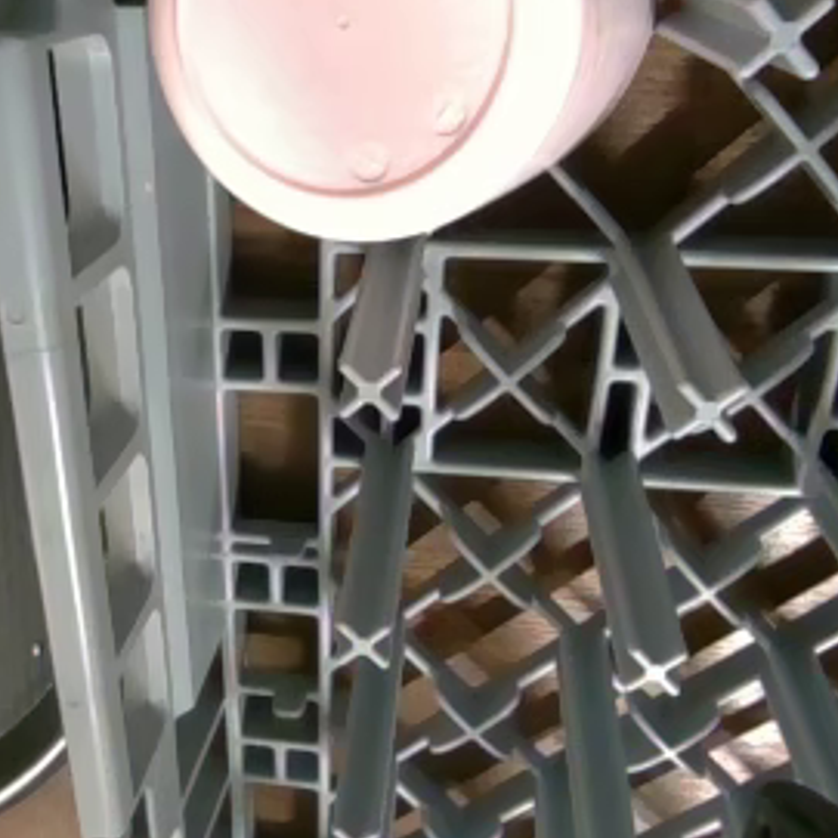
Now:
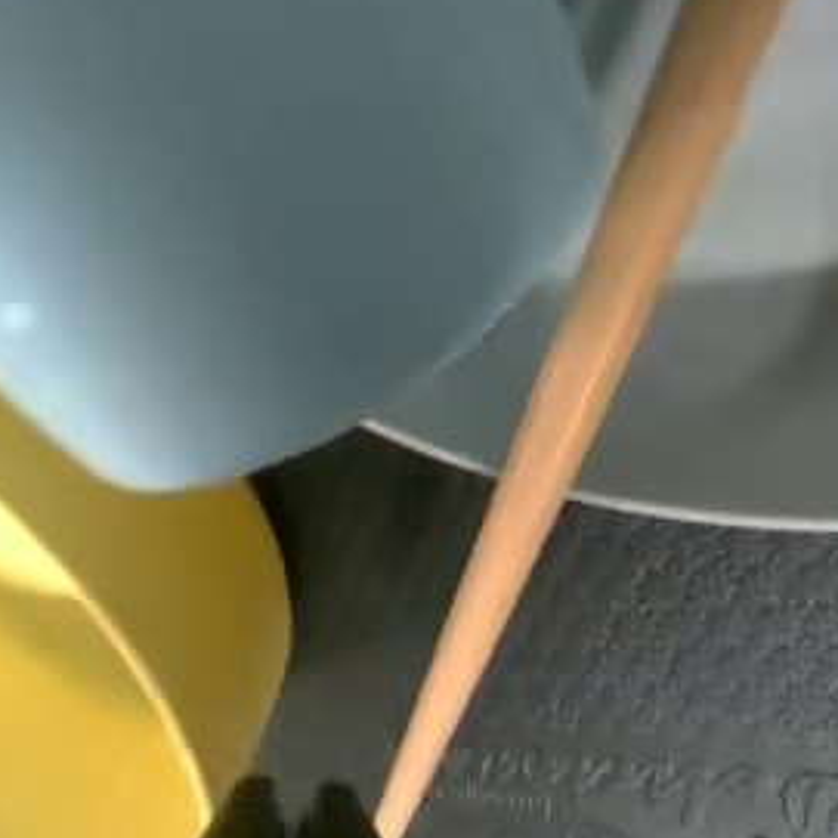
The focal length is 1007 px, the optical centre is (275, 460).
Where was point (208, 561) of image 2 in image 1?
out of view
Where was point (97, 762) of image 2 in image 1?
out of view
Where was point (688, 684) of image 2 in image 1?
out of view
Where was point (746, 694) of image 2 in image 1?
out of view
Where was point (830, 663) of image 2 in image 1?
out of view
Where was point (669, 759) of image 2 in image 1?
out of view
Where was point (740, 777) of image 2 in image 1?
out of view
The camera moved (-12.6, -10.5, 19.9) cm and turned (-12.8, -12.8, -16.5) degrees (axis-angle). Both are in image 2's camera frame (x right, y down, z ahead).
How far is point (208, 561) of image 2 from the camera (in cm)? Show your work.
Same point in image 1: out of view, so can't triangulate
Depth ~ 14.5 cm
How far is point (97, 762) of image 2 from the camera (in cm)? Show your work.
Same point in image 1: out of view, so can't triangulate
Depth ~ 20.4 cm
